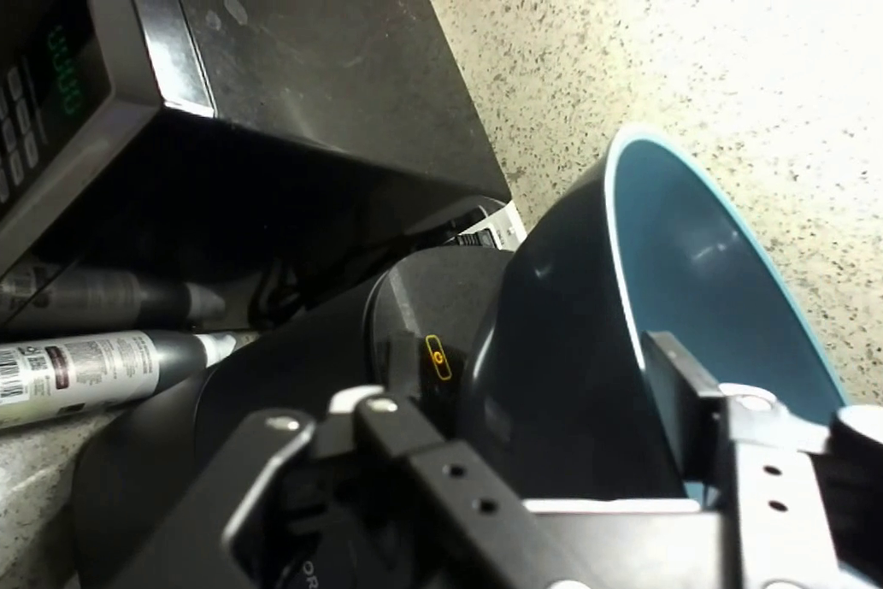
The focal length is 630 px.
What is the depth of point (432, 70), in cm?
48.1
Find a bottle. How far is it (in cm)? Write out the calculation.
Location: (73, 375)
Edge pixels: (84, 336), (99, 406)
Size in pixels = sqrt((99 - 84)**2 + (406 - 336)**2) = 72 px
Physical size ~ 4.9 cm
Depth = focal length * physical size / size in pixels = 630 * 4.9 / 72 = 42.9 cm
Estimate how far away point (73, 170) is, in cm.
28.2
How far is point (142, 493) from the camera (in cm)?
36.1
